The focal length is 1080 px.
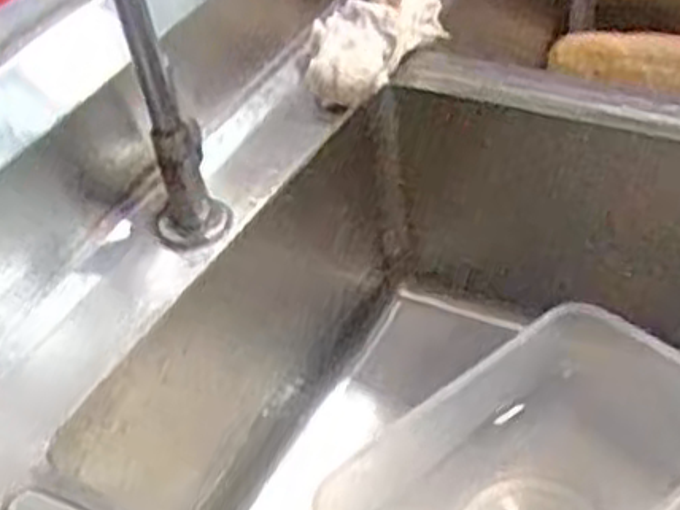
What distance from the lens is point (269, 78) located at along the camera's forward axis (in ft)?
2.804

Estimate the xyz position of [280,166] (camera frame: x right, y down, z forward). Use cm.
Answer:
(-4.2, -6.3, 76.2)

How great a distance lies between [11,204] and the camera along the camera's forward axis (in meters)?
0.721

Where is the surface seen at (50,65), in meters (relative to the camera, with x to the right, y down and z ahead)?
(-0.256, -0.167, 0.939)

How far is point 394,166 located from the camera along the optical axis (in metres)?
0.863

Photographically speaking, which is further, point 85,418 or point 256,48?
point 256,48

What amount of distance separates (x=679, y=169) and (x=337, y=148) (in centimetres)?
26.8

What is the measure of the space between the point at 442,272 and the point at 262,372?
199 mm

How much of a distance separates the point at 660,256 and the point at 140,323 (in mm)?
386

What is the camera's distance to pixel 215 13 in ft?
2.689

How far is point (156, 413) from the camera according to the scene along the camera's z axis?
0.662m

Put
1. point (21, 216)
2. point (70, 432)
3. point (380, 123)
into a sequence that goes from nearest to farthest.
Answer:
point (70, 432) < point (21, 216) < point (380, 123)

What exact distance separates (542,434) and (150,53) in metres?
0.377

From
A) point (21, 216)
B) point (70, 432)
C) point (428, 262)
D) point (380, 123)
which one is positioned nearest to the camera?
point (70, 432)

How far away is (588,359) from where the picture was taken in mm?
764

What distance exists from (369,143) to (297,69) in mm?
83

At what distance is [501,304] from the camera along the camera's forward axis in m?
0.913

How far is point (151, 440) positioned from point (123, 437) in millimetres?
19

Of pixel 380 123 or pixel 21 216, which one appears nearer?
pixel 21 216

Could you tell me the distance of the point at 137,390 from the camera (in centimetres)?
65.3

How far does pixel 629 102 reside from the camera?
749mm

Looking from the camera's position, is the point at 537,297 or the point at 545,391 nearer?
the point at 545,391

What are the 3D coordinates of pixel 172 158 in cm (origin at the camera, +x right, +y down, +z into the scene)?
(-10.7, -6.2, 68.3)
